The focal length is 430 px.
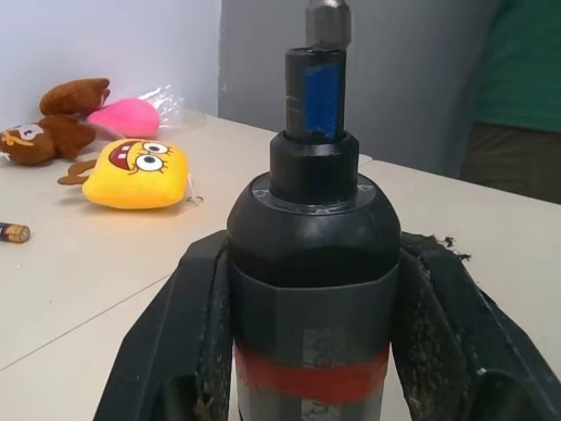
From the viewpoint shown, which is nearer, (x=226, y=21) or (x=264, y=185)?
(x=264, y=185)

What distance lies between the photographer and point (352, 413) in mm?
86

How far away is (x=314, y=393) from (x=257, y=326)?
0.057 feet

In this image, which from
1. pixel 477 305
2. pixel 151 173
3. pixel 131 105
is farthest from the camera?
pixel 131 105

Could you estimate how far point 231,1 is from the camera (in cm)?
79.0

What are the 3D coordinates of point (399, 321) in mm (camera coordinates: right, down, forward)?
(23, 21, 83)

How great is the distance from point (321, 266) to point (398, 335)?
25 mm

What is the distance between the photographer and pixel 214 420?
0.209 ft

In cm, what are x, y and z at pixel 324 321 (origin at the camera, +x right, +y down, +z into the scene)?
(0.8, 1.9, 7.5)

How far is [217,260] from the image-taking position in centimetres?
8.0

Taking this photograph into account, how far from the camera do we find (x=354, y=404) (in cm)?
8.5

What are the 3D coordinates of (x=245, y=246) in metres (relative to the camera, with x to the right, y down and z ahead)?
(-0.006, 0.007, 0.077)

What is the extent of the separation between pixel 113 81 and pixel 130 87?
0.117 ft

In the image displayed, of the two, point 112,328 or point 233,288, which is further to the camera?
point 112,328

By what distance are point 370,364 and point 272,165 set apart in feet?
0.139

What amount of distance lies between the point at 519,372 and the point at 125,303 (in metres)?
0.257

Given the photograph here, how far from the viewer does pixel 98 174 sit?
0.372 meters

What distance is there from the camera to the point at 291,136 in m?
0.075

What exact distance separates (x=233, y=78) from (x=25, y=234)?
0.591 metres

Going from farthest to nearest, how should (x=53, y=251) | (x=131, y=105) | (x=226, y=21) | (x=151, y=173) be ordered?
1. (x=226, y=21)
2. (x=131, y=105)
3. (x=151, y=173)
4. (x=53, y=251)

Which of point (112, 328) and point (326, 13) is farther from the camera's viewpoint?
point (112, 328)

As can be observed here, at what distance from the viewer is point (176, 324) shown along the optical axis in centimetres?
6.5

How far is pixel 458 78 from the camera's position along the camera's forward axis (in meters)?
0.807
